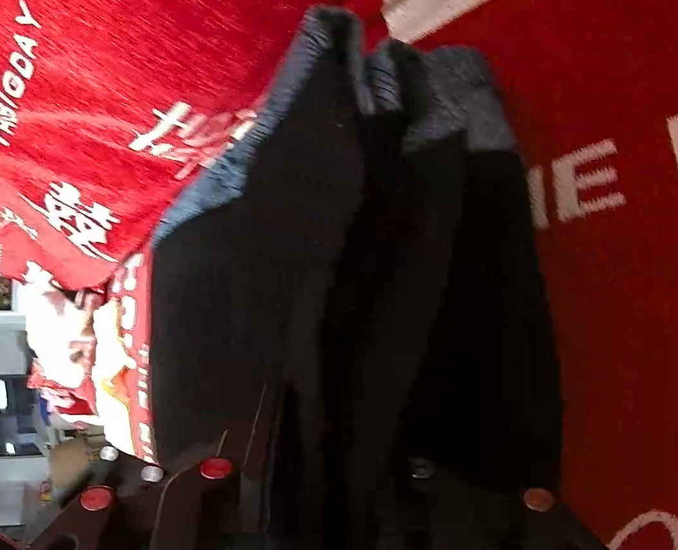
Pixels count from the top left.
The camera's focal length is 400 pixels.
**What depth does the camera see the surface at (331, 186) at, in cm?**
10.9 cm

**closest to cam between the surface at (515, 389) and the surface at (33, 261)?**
the surface at (515, 389)

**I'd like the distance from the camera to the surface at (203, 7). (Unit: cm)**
20.1 cm

